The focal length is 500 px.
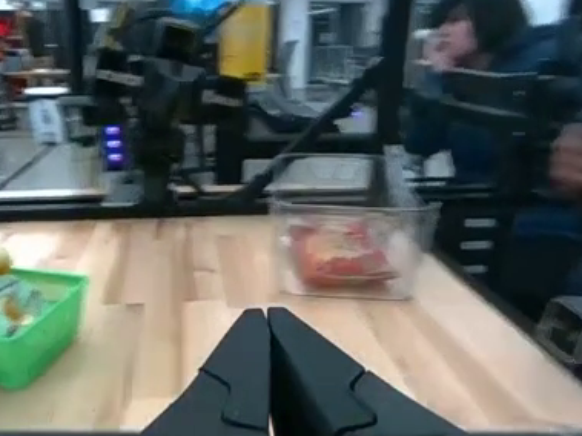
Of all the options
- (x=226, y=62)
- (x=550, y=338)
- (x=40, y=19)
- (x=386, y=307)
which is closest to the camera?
(x=550, y=338)

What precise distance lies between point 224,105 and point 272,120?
0.542 meters

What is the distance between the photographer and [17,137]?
15.548 ft

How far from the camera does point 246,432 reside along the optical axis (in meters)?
0.057

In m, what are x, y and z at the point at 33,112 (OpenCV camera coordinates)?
(-2.559, -1.052, 4.675)

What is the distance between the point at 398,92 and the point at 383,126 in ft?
0.175

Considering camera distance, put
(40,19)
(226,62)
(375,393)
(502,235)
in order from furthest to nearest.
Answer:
(40,19) → (226,62) → (502,235) → (375,393)

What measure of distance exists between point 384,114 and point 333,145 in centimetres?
17.1

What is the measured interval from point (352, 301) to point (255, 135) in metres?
0.678

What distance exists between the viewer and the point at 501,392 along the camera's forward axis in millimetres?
409

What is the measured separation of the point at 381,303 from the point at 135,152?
1.385ft

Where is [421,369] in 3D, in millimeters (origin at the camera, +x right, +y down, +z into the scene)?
(108, 128, 432)

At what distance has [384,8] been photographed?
73.9 cm

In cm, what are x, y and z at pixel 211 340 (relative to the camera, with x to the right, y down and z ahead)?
(-7.4, 11.3, 45.1)

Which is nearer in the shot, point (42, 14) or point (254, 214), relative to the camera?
point (254, 214)

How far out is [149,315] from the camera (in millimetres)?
485

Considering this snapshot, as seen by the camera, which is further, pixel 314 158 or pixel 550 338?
pixel 314 158

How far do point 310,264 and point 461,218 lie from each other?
0.415 meters

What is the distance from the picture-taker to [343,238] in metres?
0.520

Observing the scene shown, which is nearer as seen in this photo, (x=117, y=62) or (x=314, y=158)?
(x=117, y=62)

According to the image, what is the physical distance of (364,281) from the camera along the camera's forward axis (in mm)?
541

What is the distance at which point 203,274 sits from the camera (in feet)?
1.909

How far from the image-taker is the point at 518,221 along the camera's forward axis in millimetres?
897
